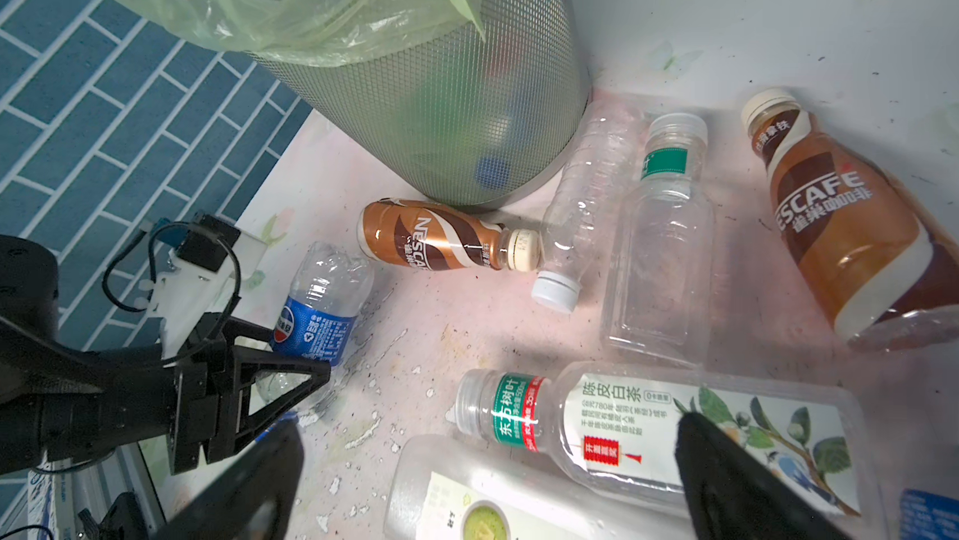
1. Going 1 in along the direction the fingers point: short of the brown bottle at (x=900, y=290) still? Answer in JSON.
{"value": true}
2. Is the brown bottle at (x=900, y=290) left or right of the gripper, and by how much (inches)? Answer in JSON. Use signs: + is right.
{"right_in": 7.4}
